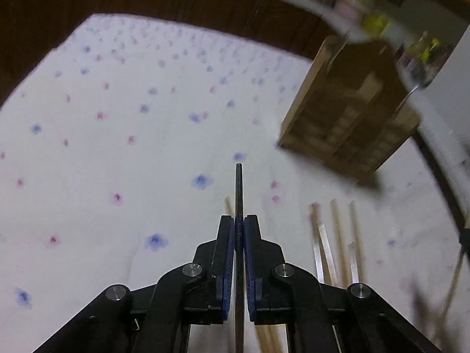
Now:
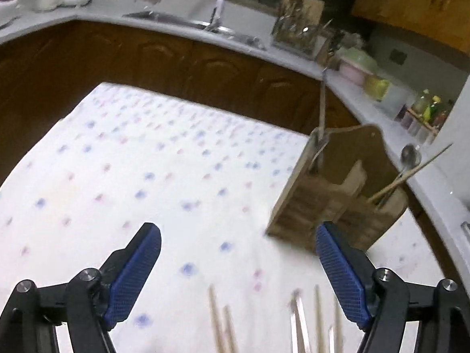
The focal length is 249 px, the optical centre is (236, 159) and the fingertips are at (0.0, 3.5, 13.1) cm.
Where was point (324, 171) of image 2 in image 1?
[340, 76]
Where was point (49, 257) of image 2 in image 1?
[48, 184]
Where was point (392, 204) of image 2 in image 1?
[406, 116]
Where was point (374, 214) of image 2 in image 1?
[390, 125]
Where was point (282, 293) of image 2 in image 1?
[301, 206]
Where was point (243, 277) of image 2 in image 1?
[260, 188]
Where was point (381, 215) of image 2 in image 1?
[396, 127]
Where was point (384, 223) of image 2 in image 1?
[397, 137]
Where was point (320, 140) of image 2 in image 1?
[334, 45]
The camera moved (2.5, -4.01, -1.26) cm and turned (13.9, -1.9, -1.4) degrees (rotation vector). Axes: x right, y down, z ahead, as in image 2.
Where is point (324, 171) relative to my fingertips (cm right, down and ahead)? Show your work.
In image 1: (340, 76)
Lens distortion: too large to triangulate
Estimated depth ≈ 31.7 cm
Right of the camera ≈ 11.8 cm
Down from the camera ≈ 1.5 cm
Offset = (right, down, depth) − fingertips = (11.8, 1.5, 31.7) − (0.0, 3.5, 13.1) = (11.8, -2.0, 18.6) cm
Between the fingers? no
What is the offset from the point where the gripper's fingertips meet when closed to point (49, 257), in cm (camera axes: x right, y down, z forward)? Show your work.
In image 1: (48, 184)
Lens distortion: too large to triangulate
Estimated depth ≈ 19.2 cm
Right of the camera ≈ -19.7 cm
Down from the camera ≈ 10.3 cm
Offset = (right, down, depth) − fingertips = (-19.7, 10.3, 19.2) − (0.0, 3.5, 13.1) = (-19.7, 6.8, 6.1) cm
Between the fingers? no
